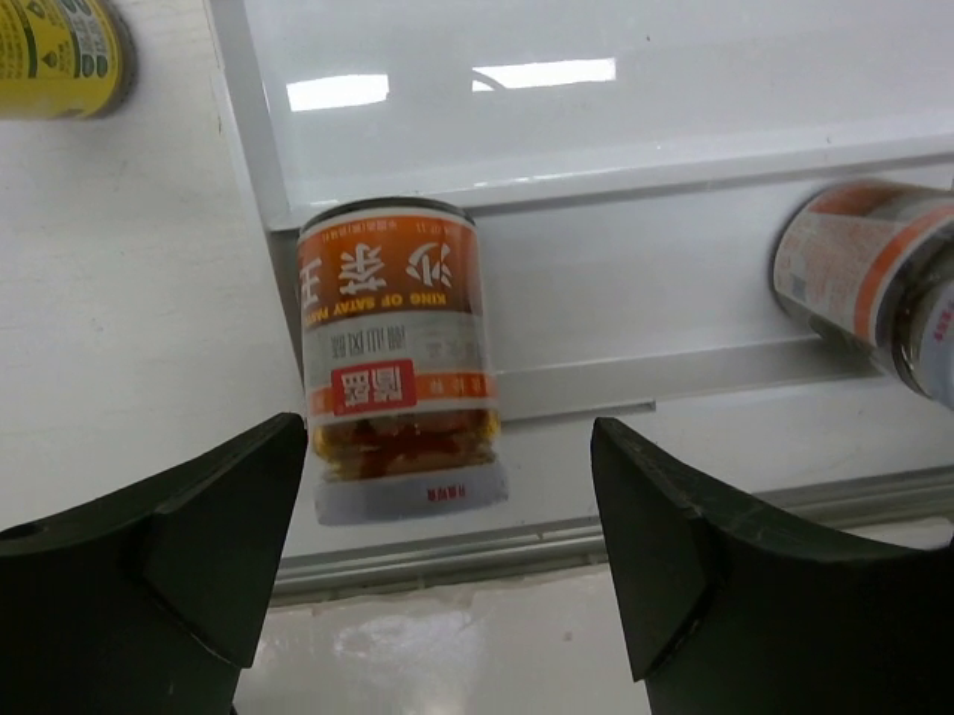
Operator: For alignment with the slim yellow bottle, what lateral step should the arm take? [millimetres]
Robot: Left by 106 mm
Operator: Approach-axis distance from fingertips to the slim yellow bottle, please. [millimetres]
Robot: 87 mm
